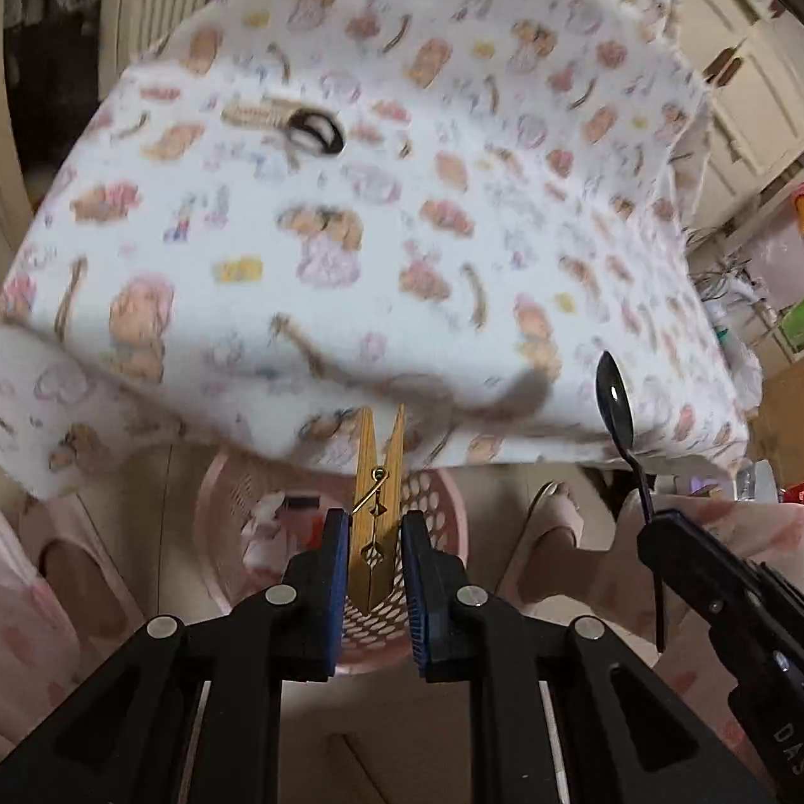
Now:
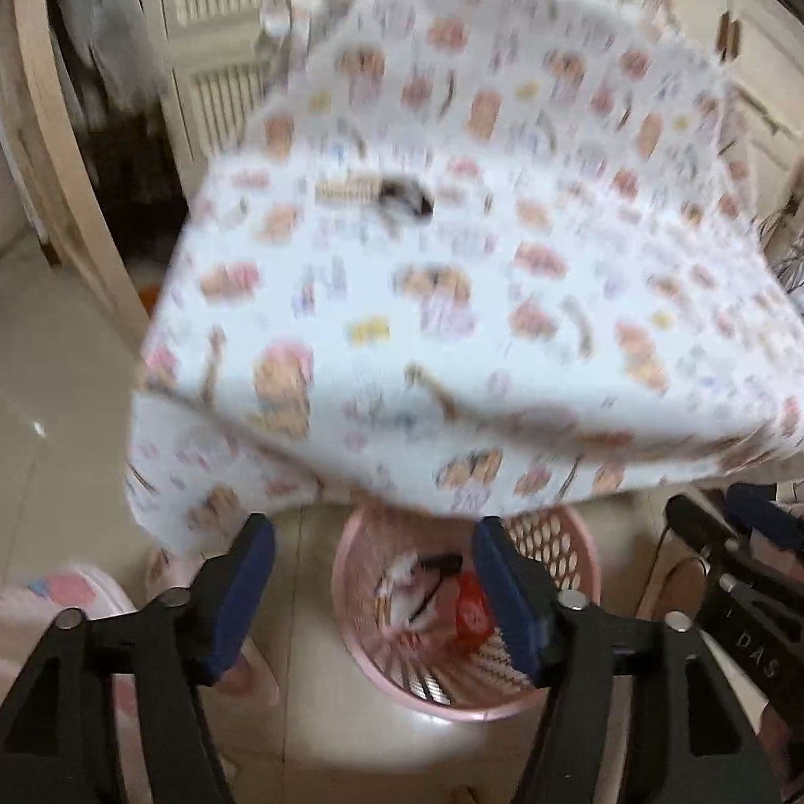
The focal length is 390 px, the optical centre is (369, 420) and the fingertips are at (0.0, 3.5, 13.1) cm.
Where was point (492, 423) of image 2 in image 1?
[361, 383]
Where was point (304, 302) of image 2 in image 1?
[178, 233]
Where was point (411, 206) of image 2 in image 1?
[320, 140]
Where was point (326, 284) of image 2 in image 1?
[205, 214]
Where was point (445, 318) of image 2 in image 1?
[327, 265]
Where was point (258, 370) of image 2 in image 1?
[115, 308]
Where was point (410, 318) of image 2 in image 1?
[288, 260]
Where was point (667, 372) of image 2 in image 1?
[562, 358]
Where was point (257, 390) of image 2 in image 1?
[111, 329]
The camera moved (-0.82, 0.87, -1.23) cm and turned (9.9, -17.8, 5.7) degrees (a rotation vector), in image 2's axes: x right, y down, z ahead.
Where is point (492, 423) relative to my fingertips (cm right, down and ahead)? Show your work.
Same point in image 1: (361, 383)
Lens distortion: small
With the camera's turn undone = (361, 383) rotated by (-9.9, 17.8, -5.7) degrees = (485, 446)
Shift in y = 446 - 423 = 23 px
Pixels from centre = 446 - 420 = 26 px
Depth = (focal length * move down - pixels from centre * move ahead) / shift = (390 * 0.87 - 26 * (-1.23)) / 23 = (339.3 - (-31.98)) / 23 = 371.28 / 23 = 16.1 cm
Right of the camera = (x - centre x) * depth / focal length = (492 - 369) * 16.1 / 390 = 5.1 cm
Down from the camera = (y - centre y) * depth / focal length = (423 - 420) * 16.1 / 390 = 0.1 cm
From the fingertips = (right, down, depth) - fingertips = (5.1, 0.1, 16.1) - (0.0, 3.5, 13.1) = (5.1, -3.4, 3.0) cm
Between the fingers? no
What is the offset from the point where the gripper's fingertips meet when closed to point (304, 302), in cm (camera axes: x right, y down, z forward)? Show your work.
Same point in image 1: (178, 233)
Lens distortion: too large to triangulate
Depth by eye ≈ 16.6 cm
Right of the camera ≈ -2.9 cm
Down from the camera ≈ -5.2 cm
From the fingertips = (right, down, depth) - fingertips = (-2.9, -5.2, 16.6) - (0.0, 3.5, 13.1) = (-2.9, -8.7, 3.5) cm
Between the fingers? no
